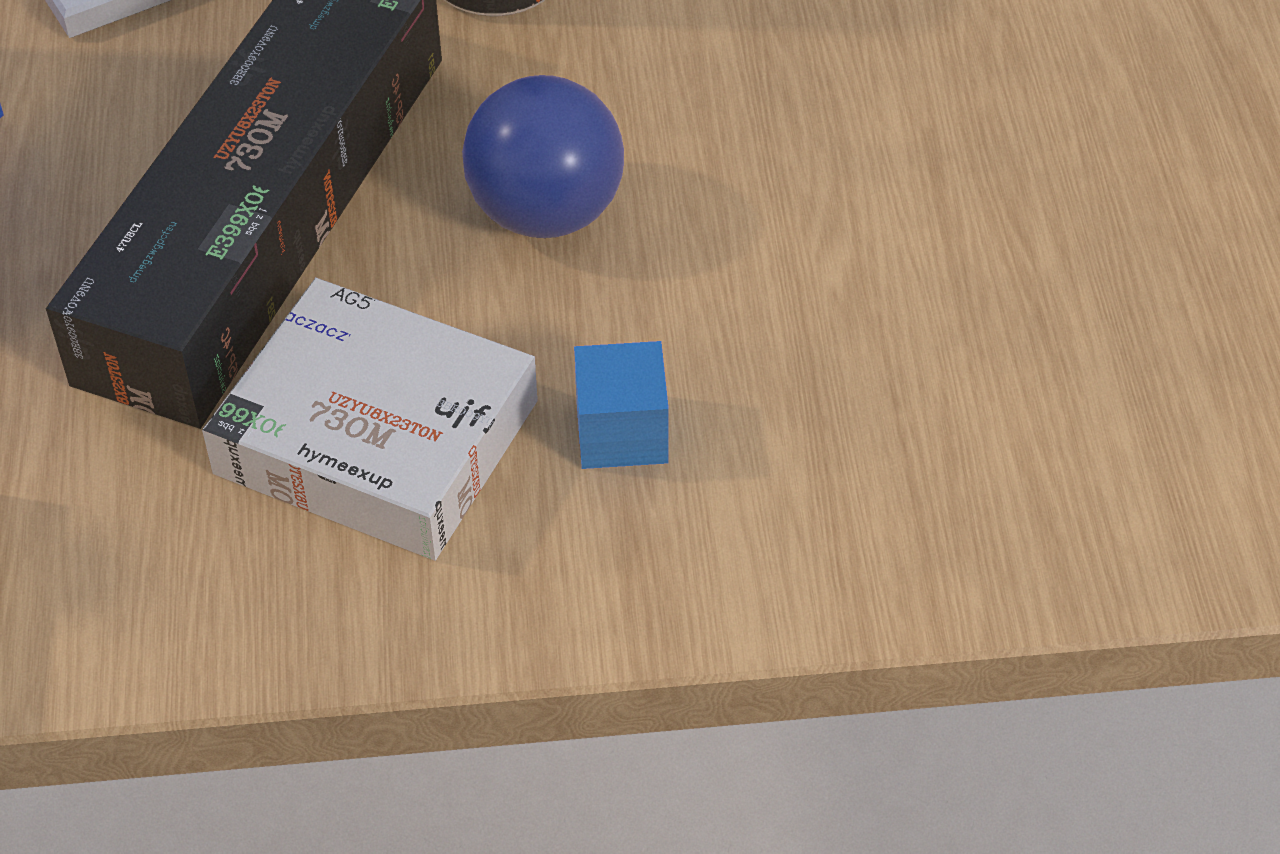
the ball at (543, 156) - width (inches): 2.2
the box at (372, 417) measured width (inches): 3.4
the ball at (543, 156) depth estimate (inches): 31.9
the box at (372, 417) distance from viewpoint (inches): 30.4
